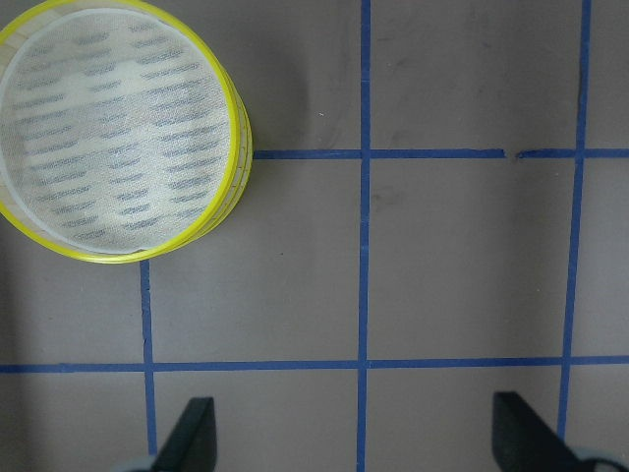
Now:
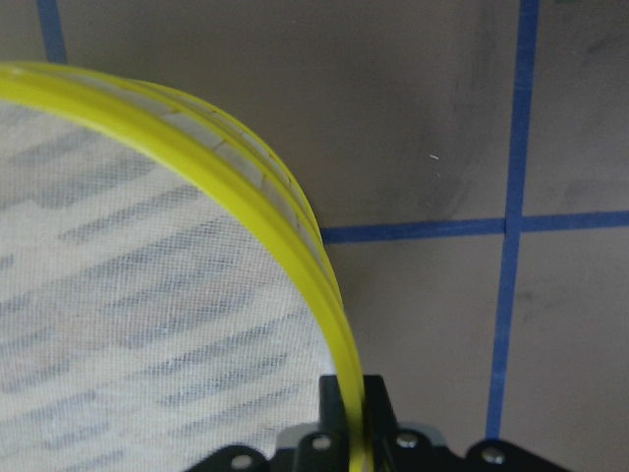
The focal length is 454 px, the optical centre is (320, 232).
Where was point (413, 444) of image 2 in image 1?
on the gripper
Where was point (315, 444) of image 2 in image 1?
on the gripper
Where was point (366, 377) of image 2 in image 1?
on the gripper
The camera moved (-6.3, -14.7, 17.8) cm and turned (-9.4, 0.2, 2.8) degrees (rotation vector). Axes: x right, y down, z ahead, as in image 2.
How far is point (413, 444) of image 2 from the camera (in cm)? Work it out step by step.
In image 1: it moves with the camera, so can't triangulate
Depth by eye ≈ 11.1 cm
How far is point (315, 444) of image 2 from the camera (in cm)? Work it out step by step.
In image 1: it moves with the camera, so can't triangulate
Depth by eye ≈ 11.2 cm
